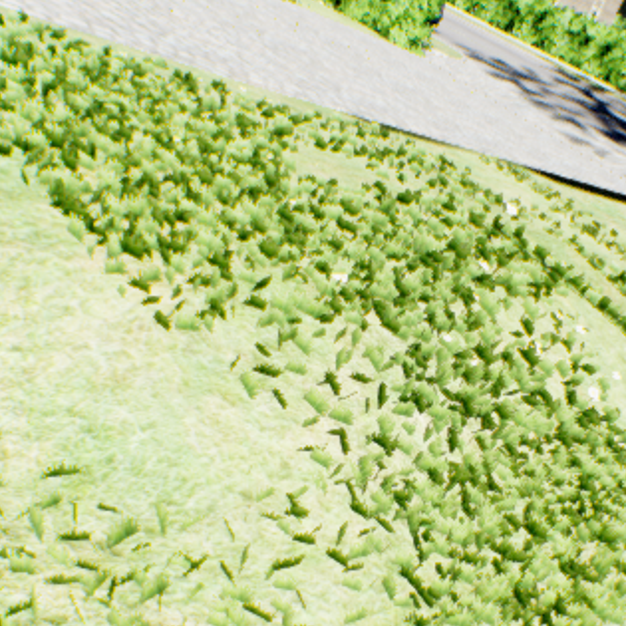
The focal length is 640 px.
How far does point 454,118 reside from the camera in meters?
12.0

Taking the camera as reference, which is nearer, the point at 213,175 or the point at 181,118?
the point at 213,175

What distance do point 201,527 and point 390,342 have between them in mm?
1326

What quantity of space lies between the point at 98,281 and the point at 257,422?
793 mm

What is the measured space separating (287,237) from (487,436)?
144 cm

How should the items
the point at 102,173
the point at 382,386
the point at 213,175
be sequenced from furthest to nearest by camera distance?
the point at 213,175
the point at 102,173
the point at 382,386

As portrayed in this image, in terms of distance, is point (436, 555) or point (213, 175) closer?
point (436, 555)

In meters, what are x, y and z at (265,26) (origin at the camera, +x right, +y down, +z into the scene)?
(-0.70, -4.88, 12.41)

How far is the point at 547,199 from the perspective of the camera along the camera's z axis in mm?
8923

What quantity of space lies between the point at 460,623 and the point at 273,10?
49.1 feet

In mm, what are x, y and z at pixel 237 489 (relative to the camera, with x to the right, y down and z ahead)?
(-258, 635, 2237)

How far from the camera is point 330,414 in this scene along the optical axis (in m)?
2.58

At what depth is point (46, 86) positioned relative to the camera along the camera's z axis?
3.93 m

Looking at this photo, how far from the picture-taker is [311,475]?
7.84 ft

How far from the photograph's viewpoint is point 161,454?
2247 mm

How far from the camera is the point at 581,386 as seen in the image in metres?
3.64

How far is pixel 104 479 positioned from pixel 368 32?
20184mm

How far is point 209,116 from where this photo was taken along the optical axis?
469cm

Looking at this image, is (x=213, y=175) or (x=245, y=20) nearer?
(x=213, y=175)

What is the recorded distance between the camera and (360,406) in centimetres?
270

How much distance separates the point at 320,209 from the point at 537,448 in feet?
6.34

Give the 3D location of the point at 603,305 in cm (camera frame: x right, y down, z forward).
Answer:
(192, -5, 401)

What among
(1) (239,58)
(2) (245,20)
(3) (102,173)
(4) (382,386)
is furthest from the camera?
(2) (245,20)
